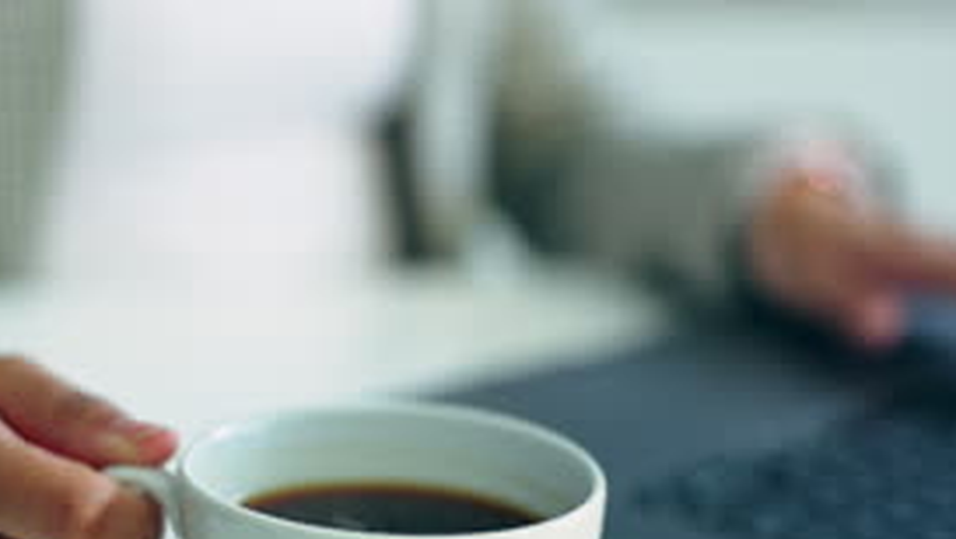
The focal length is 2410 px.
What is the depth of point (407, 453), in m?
0.543
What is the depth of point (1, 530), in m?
0.531
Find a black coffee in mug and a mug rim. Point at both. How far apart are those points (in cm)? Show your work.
Black coffee in mug: pixel (390, 509), depth ~ 52.8 cm
Mug rim: pixel (393, 407), depth ~ 54.3 cm
Offset across the image ~ 2.3 cm
Depth offset = 54.3 - 52.8 = 1.5 cm
Straight-line distance = sqrt(offset across the image**2 + depth offset**2) = sqrt(2.3**2 + 1.5**2) = 2.7 cm
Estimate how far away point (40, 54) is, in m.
0.895
